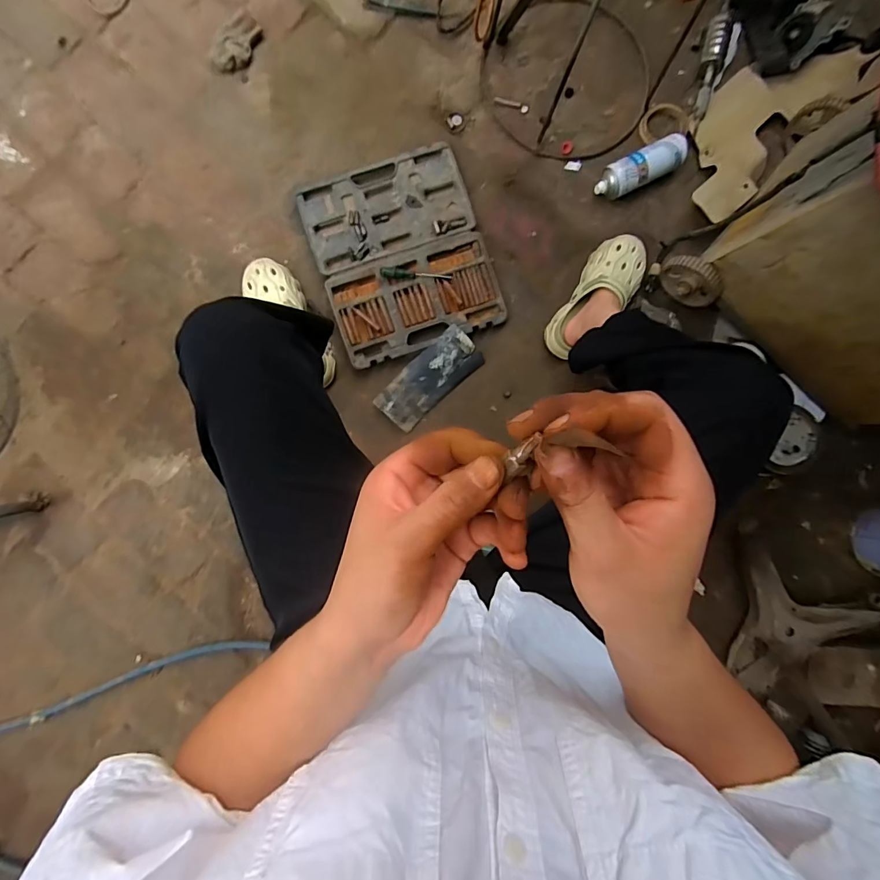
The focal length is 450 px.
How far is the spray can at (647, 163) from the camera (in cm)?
92.6
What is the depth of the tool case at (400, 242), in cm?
92.5
